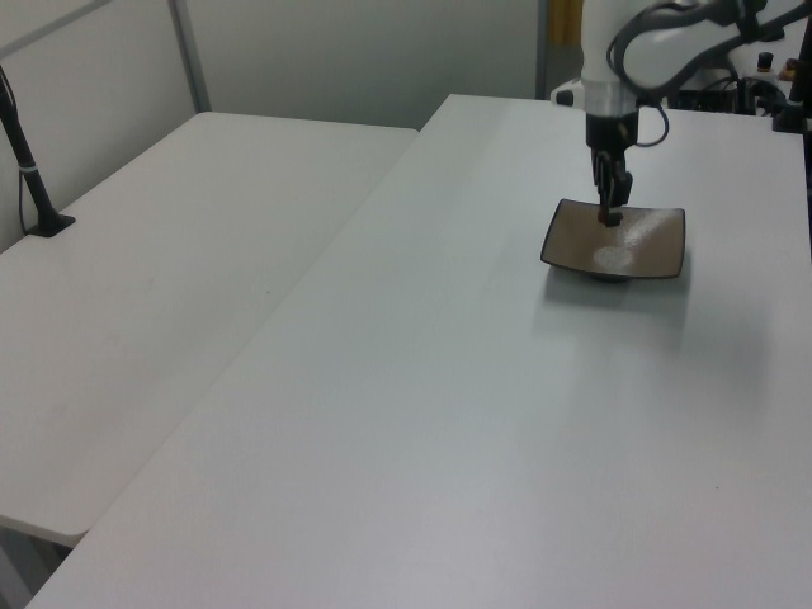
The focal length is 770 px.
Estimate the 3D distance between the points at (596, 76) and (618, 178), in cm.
14.7
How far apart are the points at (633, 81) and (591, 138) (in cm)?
17.4
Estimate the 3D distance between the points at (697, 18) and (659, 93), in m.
0.097
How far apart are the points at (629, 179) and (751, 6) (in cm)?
29.8
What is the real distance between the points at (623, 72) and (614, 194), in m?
0.216
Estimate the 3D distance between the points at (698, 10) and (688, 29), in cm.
2.4
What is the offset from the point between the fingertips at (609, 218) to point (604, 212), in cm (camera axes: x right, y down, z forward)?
-0.5, -1.1, 1.1
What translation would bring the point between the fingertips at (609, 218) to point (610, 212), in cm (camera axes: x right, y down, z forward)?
-0.8, -0.6, -3.7
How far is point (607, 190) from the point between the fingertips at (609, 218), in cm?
6.7
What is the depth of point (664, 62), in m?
0.934
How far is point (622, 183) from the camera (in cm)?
112.4
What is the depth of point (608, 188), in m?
1.169
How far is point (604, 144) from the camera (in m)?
1.124
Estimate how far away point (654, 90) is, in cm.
96.3
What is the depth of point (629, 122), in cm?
110.8
